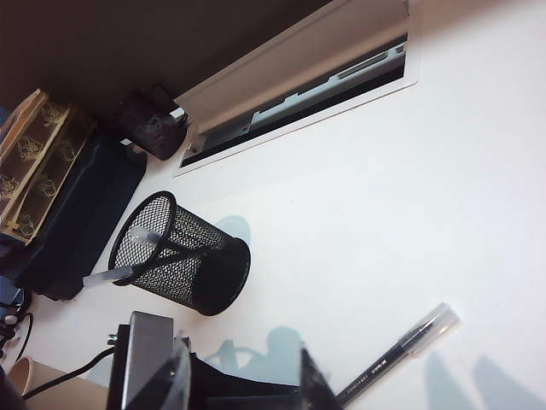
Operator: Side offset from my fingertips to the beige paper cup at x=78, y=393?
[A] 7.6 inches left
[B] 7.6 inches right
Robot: [A] 7.6 inches left
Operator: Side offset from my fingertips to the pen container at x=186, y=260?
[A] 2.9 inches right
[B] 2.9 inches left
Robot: [B] 2.9 inches left
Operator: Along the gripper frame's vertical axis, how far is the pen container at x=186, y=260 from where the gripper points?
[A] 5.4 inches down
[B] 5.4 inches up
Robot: [A] 5.4 inches down
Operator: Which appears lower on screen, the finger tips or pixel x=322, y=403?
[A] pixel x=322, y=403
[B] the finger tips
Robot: [A] pixel x=322, y=403
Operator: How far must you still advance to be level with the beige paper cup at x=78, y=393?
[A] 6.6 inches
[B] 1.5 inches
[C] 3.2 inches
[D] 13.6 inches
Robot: [A] 6.6 inches
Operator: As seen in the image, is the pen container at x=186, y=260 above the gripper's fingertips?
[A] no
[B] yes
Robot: [B] yes
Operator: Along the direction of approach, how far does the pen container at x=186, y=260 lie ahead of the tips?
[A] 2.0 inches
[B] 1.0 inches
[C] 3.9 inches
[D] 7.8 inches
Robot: [D] 7.8 inches
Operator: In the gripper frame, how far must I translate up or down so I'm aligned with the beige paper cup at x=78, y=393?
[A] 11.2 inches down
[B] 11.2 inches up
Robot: [A] 11.2 inches down
